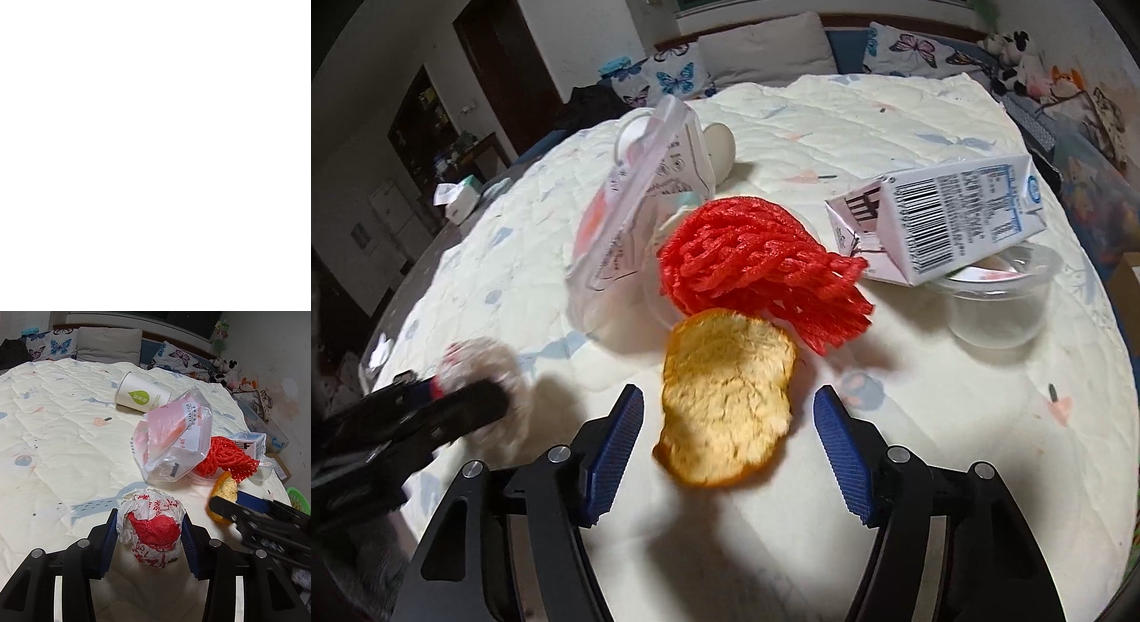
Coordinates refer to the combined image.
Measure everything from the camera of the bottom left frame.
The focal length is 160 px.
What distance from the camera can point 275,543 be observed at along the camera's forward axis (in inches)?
3.58

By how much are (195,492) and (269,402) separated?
1336 millimetres

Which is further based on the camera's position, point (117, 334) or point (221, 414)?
point (117, 334)

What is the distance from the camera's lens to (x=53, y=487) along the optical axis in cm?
14.6

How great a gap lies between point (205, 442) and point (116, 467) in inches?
4.18

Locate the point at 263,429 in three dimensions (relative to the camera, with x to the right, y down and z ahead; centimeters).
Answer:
(69.1, -23.8, 84.5)

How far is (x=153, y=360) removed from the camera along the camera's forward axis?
1308mm

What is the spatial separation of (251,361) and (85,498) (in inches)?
72.19

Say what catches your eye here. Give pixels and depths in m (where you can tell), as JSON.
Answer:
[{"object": "crumpled red-and-white paper ball", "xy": [152, 526], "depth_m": 0.091}, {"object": "green basket", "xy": [299, 499]}, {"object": "paper cup", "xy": [142, 393], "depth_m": 0.239}, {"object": "cream quilted cloth", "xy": [30, 438], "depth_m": 0.174}, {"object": "clear plastic bag", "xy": [175, 440]}]

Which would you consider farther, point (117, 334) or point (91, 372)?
point (117, 334)

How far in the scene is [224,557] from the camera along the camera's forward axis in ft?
0.205

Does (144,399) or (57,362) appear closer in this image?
(144,399)

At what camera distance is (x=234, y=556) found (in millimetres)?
63

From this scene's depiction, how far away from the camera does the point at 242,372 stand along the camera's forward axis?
131.4 centimetres

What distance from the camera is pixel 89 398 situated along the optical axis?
273mm

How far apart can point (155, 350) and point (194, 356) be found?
0.444m

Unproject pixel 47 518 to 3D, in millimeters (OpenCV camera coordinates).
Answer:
(-103, 50, 123)

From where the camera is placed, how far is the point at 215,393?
0.507 m
